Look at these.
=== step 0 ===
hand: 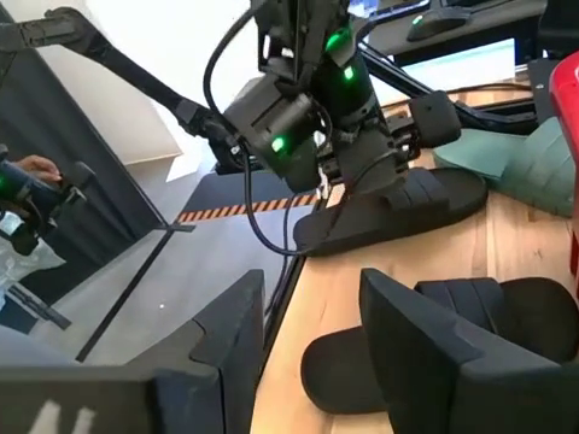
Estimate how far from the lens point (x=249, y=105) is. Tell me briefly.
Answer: That's 29.7cm.
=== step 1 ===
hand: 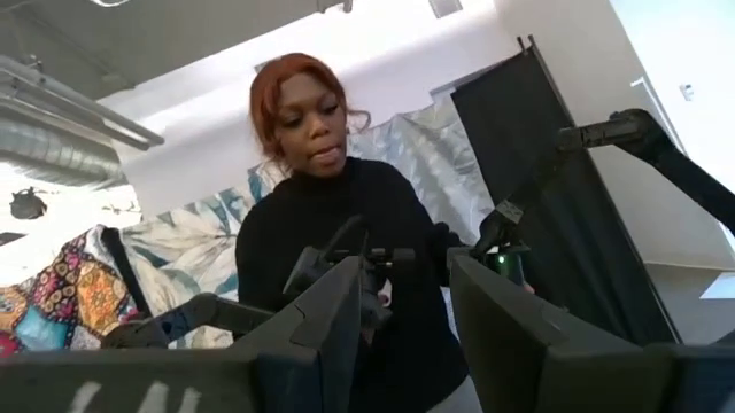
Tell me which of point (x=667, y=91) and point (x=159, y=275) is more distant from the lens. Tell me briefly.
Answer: Point (x=667, y=91) is deeper.
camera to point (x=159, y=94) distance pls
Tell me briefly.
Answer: The depth is 242.0cm.
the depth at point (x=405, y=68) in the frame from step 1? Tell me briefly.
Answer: About 245.4cm from the camera.
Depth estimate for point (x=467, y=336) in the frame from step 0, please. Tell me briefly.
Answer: I'd estimate 6.8cm.
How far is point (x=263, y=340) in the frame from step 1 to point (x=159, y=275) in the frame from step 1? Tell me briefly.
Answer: Looks like 175.3cm.
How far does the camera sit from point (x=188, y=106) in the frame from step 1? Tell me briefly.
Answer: 243.0cm or so.
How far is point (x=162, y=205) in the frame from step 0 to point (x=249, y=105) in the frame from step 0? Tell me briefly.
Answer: Somewhere around 271.7cm.
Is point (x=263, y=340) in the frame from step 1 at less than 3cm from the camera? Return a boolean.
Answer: false
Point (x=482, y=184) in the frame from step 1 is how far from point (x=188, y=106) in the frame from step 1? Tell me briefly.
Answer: ~193.3cm
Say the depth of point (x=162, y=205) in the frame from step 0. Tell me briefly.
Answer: Point (x=162, y=205) in the frame from step 0 sits about 285.8cm away.
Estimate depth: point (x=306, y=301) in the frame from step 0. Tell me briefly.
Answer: 51.4cm from the camera.
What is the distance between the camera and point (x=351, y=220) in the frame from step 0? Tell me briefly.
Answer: I'd estimate 54.2cm.
